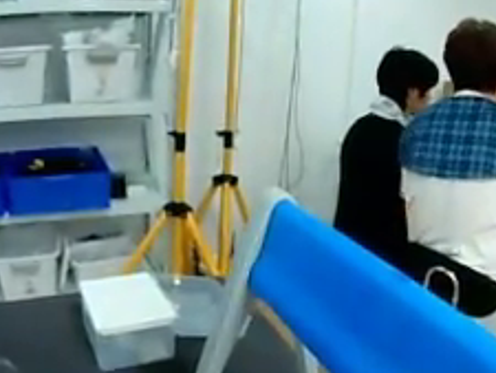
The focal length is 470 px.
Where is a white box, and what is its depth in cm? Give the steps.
Pixel: (128, 316)
Endpoints: (86, 328), (175, 313)
Apparent size = √((175 - 86)² + (328 - 313)²) = 90 px
True size ≈ 11.1 cm
Depth = focal length · true size / apparent size = 470 · 11.1 / 90 = 58.0 cm
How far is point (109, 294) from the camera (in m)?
0.61
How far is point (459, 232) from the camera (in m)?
1.03
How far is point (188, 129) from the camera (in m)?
2.39
